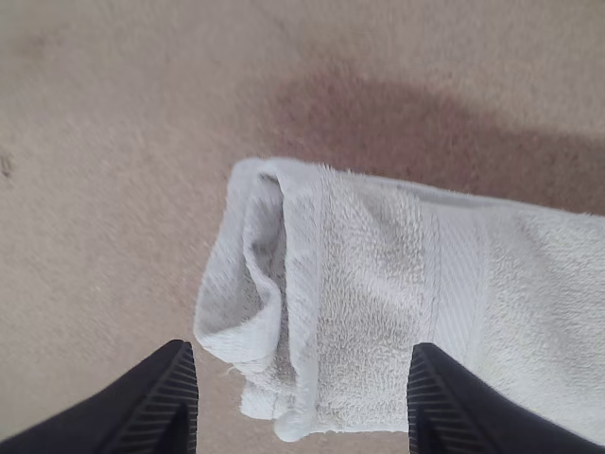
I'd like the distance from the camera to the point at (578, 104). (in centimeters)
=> 19.9 cm
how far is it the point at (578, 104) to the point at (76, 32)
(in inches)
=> 9.9 in
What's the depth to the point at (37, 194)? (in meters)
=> 0.244 m
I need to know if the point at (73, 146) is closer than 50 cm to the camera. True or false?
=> True
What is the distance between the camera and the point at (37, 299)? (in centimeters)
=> 25.1 cm
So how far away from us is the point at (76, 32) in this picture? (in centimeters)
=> 23.0 cm
